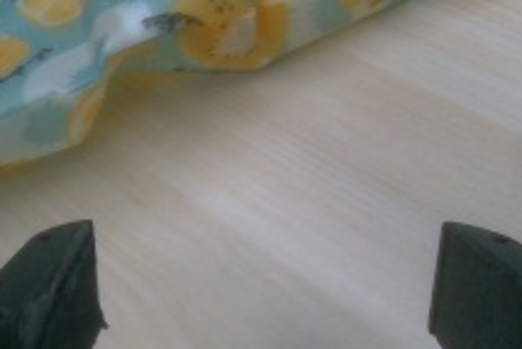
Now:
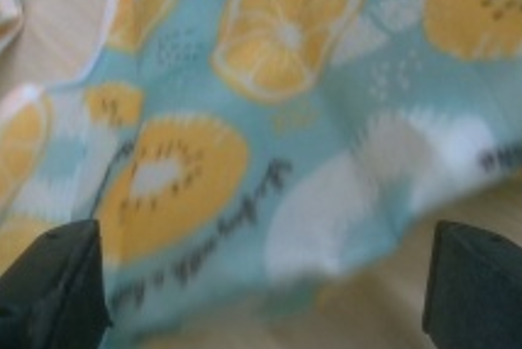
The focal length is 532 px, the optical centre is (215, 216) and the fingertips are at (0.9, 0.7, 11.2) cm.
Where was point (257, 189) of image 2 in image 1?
[28, 61]
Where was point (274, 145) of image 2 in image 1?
[45, 43]
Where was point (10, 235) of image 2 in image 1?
out of view
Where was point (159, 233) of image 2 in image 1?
out of view
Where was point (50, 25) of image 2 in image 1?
out of view
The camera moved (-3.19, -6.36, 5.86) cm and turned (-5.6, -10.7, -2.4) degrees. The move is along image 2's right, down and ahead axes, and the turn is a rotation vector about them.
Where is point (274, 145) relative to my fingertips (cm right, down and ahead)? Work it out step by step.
Same point in image 1: (45, 43)
Lens distortion: small
Corrected for the turn = (45, 43) rotated by (5.6, 10.7, 2.4) degrees = (154, -13)
Disparity in y = -13 - 145 = -158 px
Pixels from centre = -13 - 216 = -229 px
Depth = (focal length * move down - pixels from centre * move ahead) / disparity = (532 * (-6.36) - (-229) * 5.86) / (-158) = (-3383.52 - (-1341.94)) / (-158) = -2041.58 / (-158) = 12.9 cm
Right of the camera = (x - centre x) * depth / focal length = (274 - 215) * 12.9 / 532 = 1.4 cm
Down from the camera = (y - centre y) * depth / focal length = (145 - 216) * 12.9 / 532 = -1.7 cm
From the fingertips = (right, down, depth) - fingertips = (1.4, -1.7, 12.9) - (0.9, 0.7, 11.2) = (0.5, -2.4, 1.7) cm
Between the fingers? no
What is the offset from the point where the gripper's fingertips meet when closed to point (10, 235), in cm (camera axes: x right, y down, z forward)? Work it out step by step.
Same point in image 1: out of view, so can't triangulate
Estimated depth ~ 16.5 cm
Right of the camera = (x - centre x) * depth / focal length = (10 - 215) * 16.5 / 532 = -6.4 cm
Down from the camera = (y - centre y) * depth / focal length = (235 - 216) * 16.5 / 532 = 0.6 cm
From the fingertips = (right, down, depth) - fingertips = (-6.4, 0.6, 16.5) - (0.9, 0.7, 11.2) = (-7.3, -0.1, 5.3) cm
Between the fingers? no
